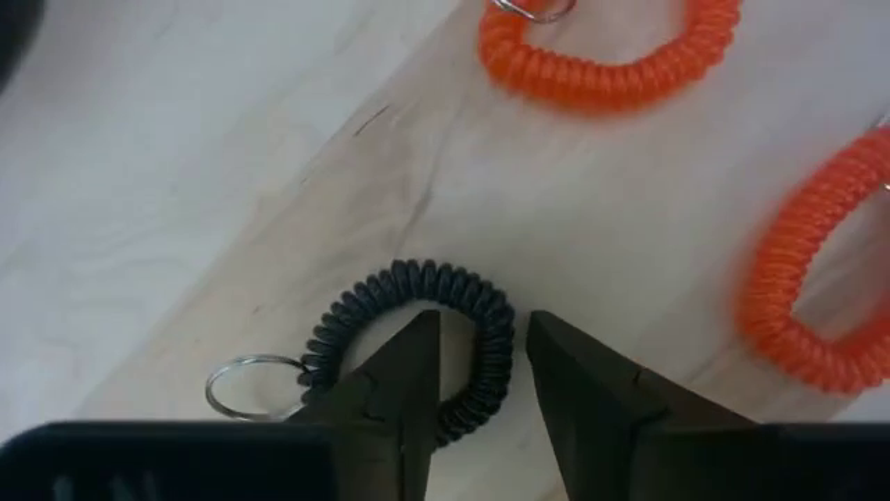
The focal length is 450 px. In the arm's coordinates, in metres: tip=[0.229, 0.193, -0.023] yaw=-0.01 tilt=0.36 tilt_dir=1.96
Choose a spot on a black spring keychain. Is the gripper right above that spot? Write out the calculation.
Black spring keychain: pixel (494, 341)
Spot straight below the gripper: (489, 333)
Offset right in the picture ≈ 0.001 m
Offset up in the picture ≈ 0.000 m
Picture right, in the arm's axes = (cos(yaw), sin(yaw)) = (cos(-0.01), sin(-0.01)) = (1.000, -0.010)
Picture up, in the arm's axes = (-sin(yaw), cos(yaw)) = (0.010, 1.000)
Move = offset right × picture right + offset up × picture up = 0.001 × (1.000, -0.010) + 0.000 × (0.010, 1.000) = (0.001, 0.000) m
Goal = tip + move = (0.229, 0.193) + (0.001, 0.000) = (0.230, 0.193) m
Distance to move = √(0.001² + 0.000²) = 0.001 m
Lined up (within 0.02 m)? 0.001 < 0.02, so yes
